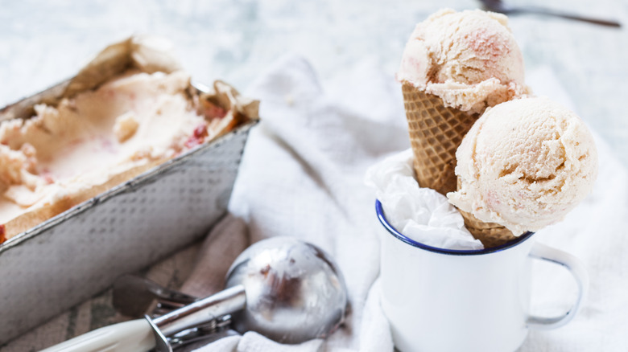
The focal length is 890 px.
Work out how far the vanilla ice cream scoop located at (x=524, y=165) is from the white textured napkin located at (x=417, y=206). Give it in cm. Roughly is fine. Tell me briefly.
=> Estimated: 7 centimetres.
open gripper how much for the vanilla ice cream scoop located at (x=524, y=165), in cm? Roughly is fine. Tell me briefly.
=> About 6 centimetres, judging by the image.
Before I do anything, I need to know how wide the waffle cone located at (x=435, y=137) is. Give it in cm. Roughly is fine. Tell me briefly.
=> Approximately 5 centimetres.
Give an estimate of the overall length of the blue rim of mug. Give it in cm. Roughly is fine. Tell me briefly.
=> About 7 centimetres, I think.
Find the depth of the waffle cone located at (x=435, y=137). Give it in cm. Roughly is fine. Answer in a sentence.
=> I'd estimate 43 centimetres.
